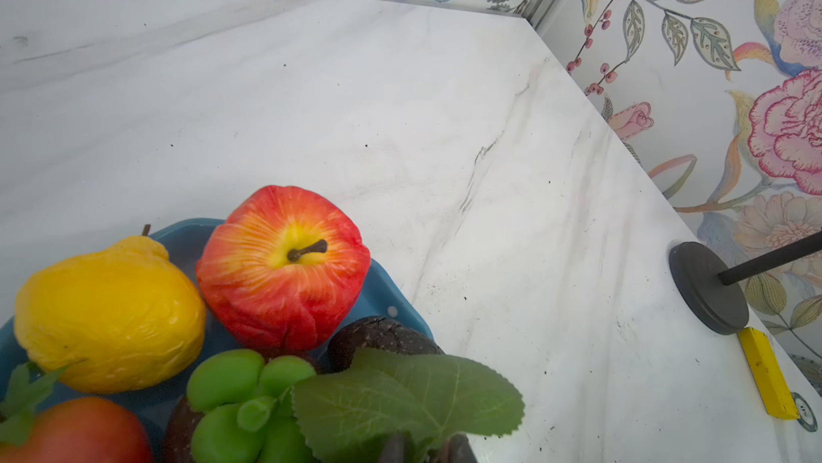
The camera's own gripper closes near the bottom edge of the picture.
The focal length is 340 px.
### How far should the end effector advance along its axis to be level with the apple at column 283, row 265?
5.4 cm.

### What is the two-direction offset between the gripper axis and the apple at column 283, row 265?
Left 5.6 cm, up 2.9 cm.

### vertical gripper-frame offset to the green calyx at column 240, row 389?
Up 0.1 cm.

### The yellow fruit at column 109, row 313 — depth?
11.2 cm.

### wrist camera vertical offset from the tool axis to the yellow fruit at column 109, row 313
Up 2.4 cm.

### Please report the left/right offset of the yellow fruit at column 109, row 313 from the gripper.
Left 10.6 cm.

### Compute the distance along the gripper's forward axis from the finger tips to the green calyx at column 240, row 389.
2.2 cm.

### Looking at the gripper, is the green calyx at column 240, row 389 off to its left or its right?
Left.

